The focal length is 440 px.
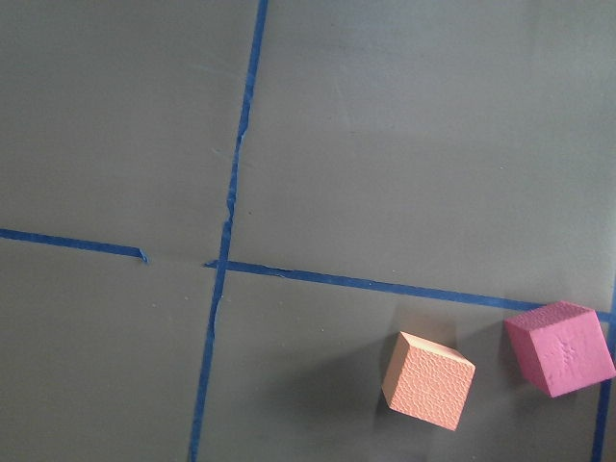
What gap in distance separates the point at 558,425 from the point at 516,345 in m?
0.096

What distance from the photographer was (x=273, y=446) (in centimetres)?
45.5

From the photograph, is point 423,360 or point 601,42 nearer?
point 423,360

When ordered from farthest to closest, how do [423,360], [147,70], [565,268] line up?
[147,70]
[565,268]
[423,360]

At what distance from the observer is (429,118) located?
458 millimetres

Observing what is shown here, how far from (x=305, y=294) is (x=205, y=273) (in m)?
0.107

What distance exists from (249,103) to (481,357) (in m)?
0.353

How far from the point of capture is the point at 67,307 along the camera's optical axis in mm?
472

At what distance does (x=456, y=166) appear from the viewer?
45.5 centimetres

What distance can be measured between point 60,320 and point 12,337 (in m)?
0.057

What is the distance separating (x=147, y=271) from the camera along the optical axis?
468mm

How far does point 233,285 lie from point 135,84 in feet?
0.785

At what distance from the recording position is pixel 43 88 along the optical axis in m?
0.481

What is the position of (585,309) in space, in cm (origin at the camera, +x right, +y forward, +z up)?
(24.6, 39.4, -7.1)

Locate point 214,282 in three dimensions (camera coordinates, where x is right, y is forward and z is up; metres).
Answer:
(-0.099, 0.464, -0.055)

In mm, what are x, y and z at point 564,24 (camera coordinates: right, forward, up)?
(261, 453, 210)

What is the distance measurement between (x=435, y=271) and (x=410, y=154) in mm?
123

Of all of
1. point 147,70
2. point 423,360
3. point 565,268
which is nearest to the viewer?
point 423,360

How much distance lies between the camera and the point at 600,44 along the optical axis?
1.478 feet

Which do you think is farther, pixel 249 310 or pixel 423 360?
pixel 249 310

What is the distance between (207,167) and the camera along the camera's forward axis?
46.8 cm

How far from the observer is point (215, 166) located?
0.468 metres
